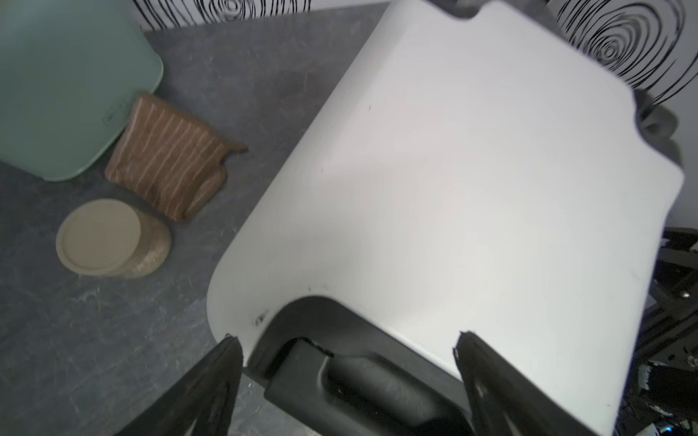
The round tan lid sits 13 inches from the gripper's fingertips.
In the gripper's forward direction, the gap from the tips to the striped brown cloth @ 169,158 measures 11 inches.
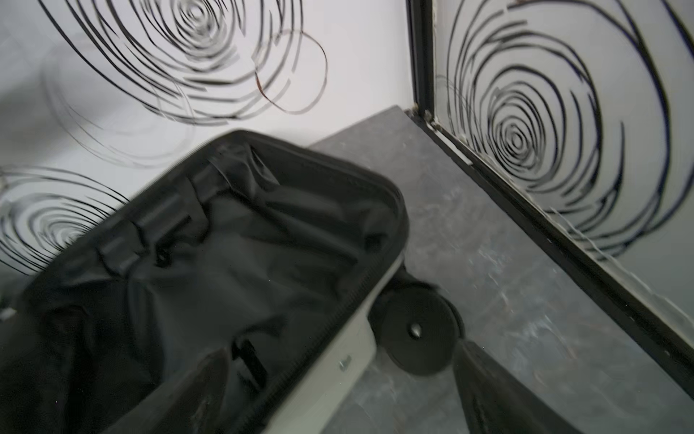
The wheel @ 417,331 sits 4 inches from the gripper's fingertips.
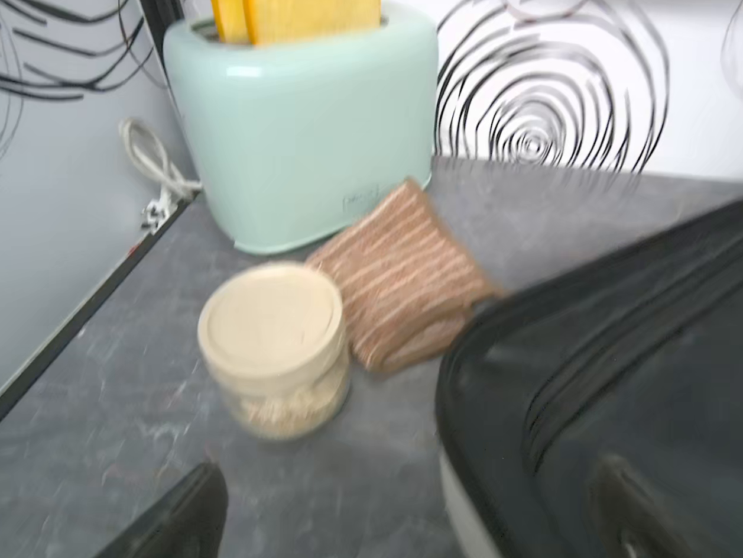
The zippers @ 445,402 sit 3 inches from the gripper's fingertips.
